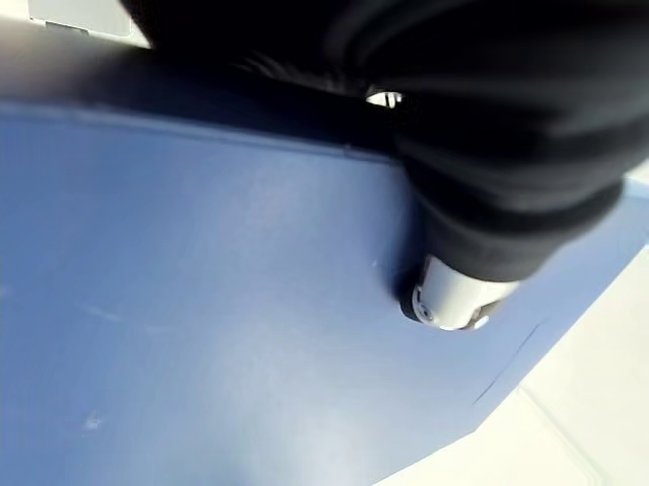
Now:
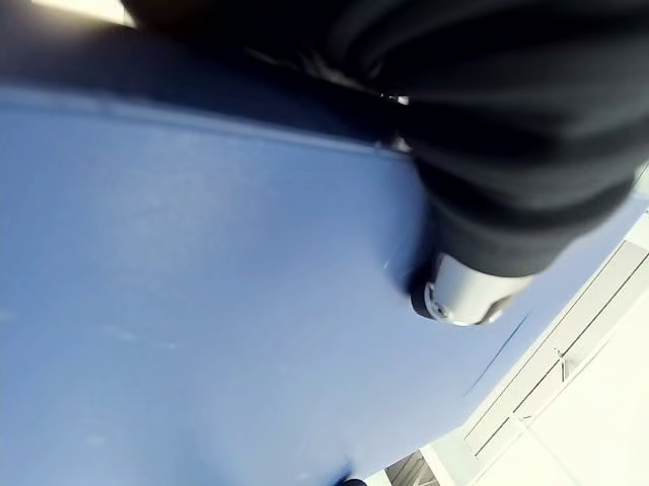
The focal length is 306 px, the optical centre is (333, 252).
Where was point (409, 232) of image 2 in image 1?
moved
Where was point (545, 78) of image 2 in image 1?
on the gripper
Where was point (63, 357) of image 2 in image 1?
out of view
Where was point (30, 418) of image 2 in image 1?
out of view
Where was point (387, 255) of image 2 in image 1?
moved
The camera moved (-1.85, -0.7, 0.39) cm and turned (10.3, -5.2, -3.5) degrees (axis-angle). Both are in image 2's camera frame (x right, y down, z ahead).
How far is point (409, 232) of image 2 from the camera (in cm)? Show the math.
In image 1: it moved, so can't triangulate
Estimated depth ~ 8.0 cm
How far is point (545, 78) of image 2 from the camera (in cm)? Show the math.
In image 1: it moves with the camera, so can't triangulate
Estimated depth ~ 4.4 cm
